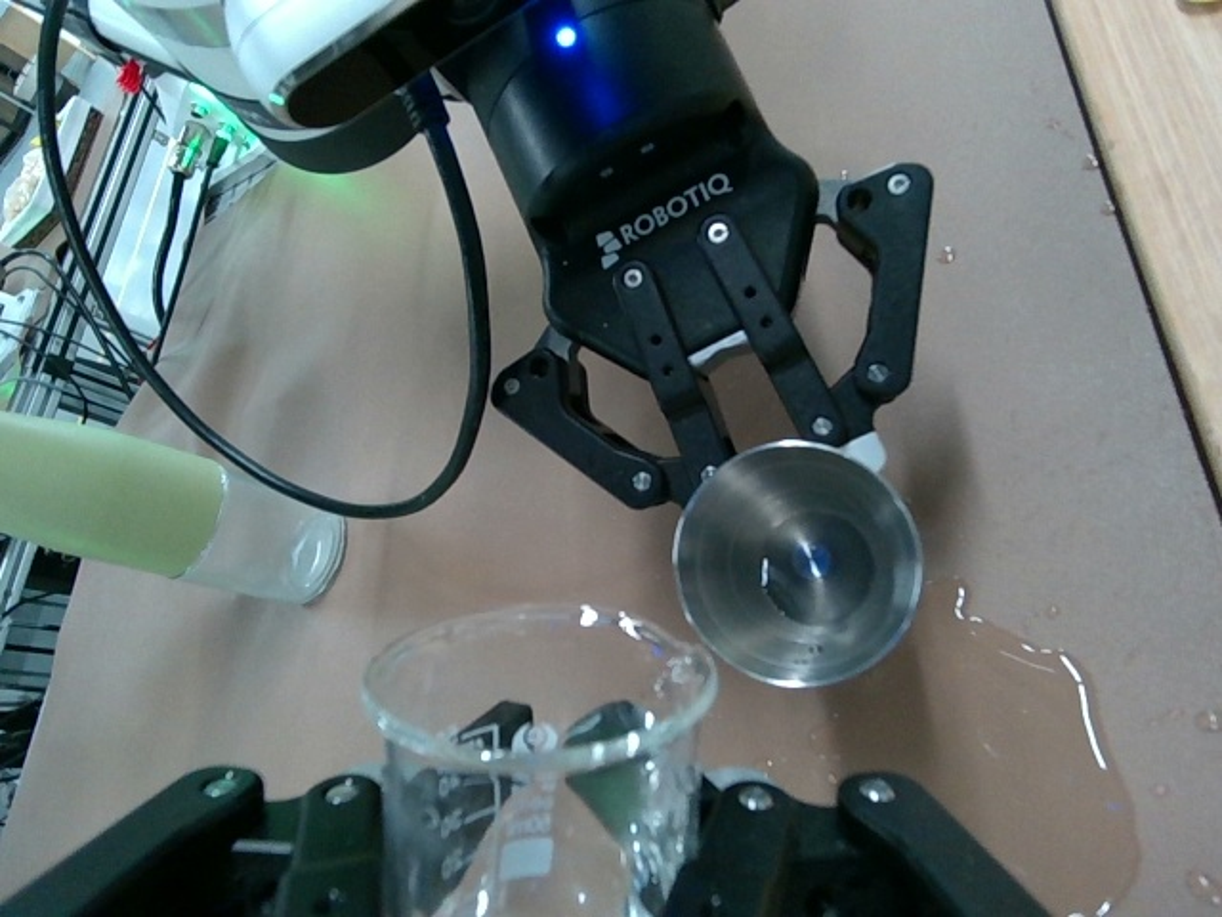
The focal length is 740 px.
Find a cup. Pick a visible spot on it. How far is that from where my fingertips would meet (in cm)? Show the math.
Where the fingertips would meet: pixel (567, 730), depth ≈ 16.4 cm
Cup: pixel (541, 788), depth ≈ 9.6 cm
Ahead = object depth − fingertip depth = 9.6 − 16.4 = -6.8 cm
Right of the fingertips ≈ 0.1 cm
Down from the fingertips ≈ -1.7 cm
Distance = √(ahead² + right² + down²) = √((-6.8)² + 0.1² + (-1.7)²) = 7.0 cm
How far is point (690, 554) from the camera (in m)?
0.156
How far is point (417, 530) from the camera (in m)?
0.441
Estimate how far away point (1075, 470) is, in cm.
24.1
